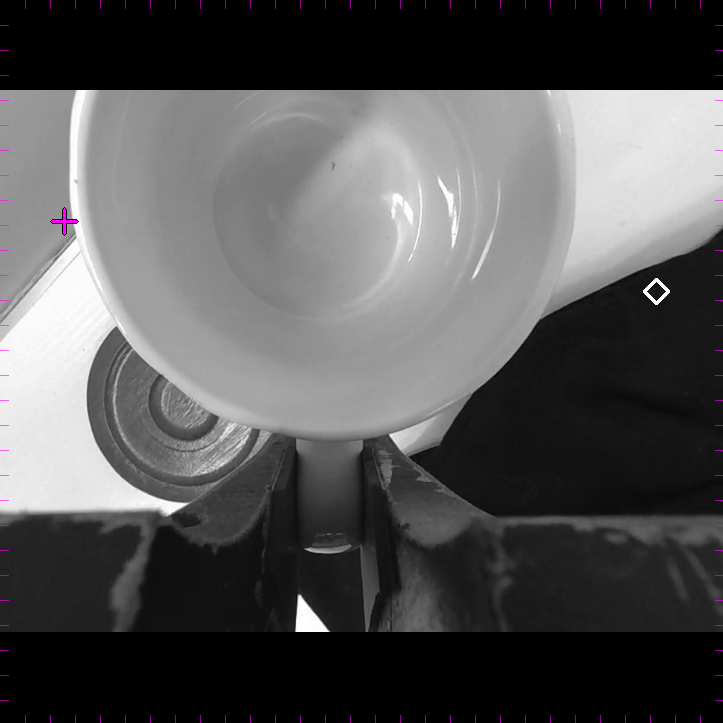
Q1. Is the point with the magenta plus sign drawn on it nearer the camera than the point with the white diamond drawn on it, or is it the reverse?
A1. Looks like the point with the white diamond drawn on it.

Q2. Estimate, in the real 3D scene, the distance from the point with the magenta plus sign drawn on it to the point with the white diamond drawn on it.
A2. Roughly 304 mm.

